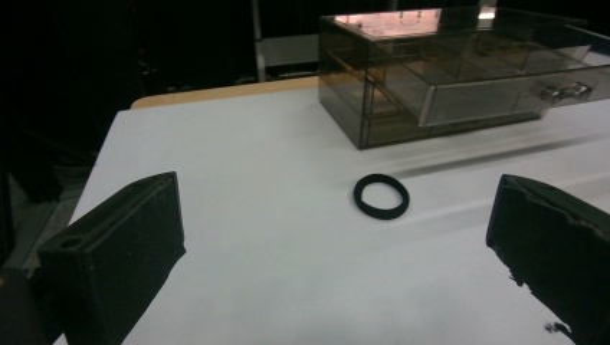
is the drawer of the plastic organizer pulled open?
yes, it's open
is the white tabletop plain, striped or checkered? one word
plain
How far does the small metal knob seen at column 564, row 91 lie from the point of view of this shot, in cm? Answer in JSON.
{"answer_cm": 22.5}
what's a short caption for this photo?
robot gripper over a white table
